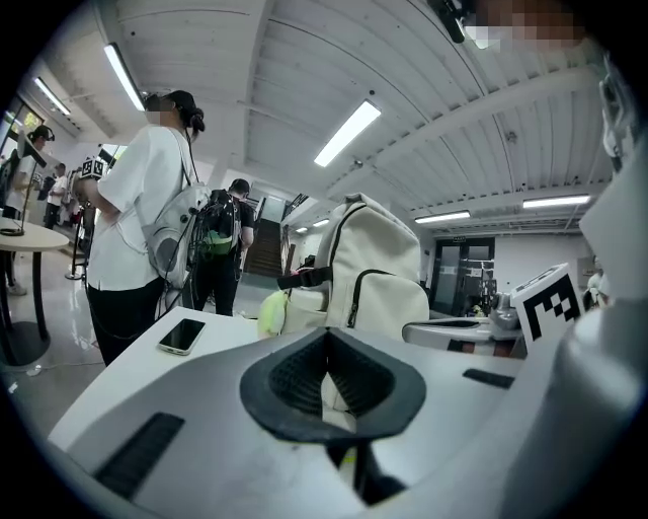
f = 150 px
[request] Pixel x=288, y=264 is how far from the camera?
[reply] 507.7 centimeters
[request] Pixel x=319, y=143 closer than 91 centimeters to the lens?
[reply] No
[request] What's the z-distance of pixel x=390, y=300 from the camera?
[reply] 27.5 centimeters
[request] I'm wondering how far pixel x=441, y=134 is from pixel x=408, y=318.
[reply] 212.1 centimeters
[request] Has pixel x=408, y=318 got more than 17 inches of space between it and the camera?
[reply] No
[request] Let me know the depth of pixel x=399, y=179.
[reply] 257.9 centimeters
